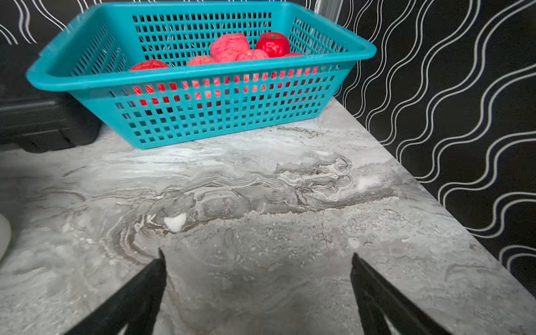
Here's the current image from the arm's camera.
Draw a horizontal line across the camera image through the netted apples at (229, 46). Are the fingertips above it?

no

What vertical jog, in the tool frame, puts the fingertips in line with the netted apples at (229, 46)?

11.2 cm up

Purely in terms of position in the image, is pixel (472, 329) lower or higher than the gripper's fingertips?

lower

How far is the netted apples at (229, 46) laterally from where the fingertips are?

5.6 cm left

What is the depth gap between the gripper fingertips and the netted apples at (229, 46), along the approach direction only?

30.8 cm

